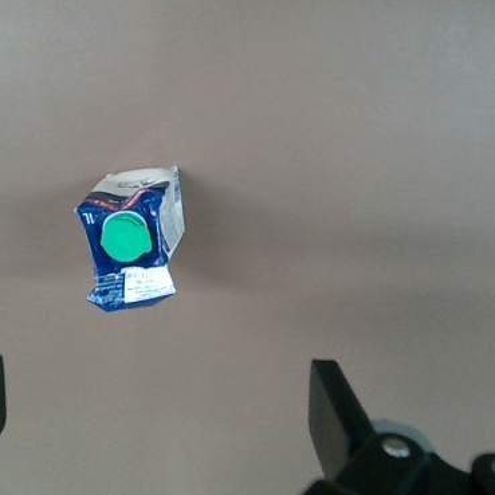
Q1. Ignoring left-right and up-down, how far ahead of the fingers along the tool axis is the green cap?
A1. Roughly 18.4 cm ahead of the tips.

Q2. Left or right of the gripper: the green cap?
A2. Left, that's it.

Q3. What vertical jog, in the gripper's own frame, puts the fingertips in line with the green cap?
A3. Nudge it 0.2 cm up.

